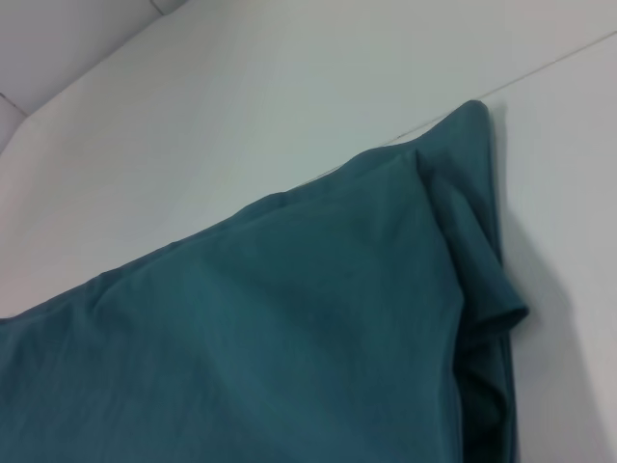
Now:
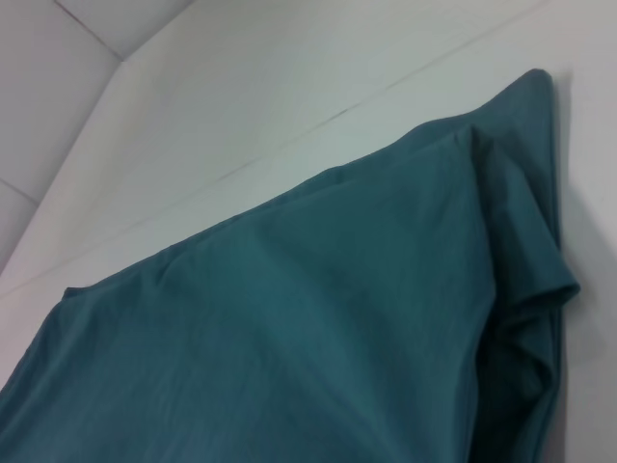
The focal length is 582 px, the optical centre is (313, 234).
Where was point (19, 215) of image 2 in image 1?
out of view
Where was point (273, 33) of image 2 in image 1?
[192, 103]
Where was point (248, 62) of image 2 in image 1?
[164, 132]
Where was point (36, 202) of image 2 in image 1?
out of view
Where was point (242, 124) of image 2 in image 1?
[157, 205]
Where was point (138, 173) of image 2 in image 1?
[36, 251]
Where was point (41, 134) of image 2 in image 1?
out of view
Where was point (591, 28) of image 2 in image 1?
[539, 135]
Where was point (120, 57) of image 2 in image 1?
[24, 113]
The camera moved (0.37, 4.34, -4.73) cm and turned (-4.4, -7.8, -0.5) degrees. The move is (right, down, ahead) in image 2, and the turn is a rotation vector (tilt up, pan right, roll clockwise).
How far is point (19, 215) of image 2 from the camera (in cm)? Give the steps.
Match in image 1: out of view, so can't triangulate
Depth by eye ≈ 106.1 cm
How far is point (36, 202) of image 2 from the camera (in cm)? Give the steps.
Match in image 1: out of view, so can't triangulate
Depth by eye ≈ 108.8 cm
